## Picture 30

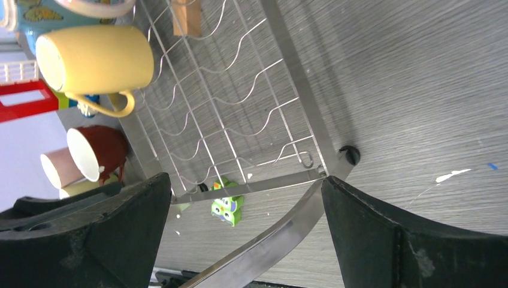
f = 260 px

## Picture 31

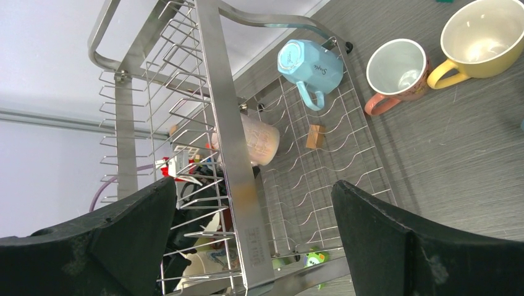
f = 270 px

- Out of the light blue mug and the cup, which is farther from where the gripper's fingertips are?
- The cup
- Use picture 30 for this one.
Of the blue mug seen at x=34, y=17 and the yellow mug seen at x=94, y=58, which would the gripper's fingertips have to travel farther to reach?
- The blue mug
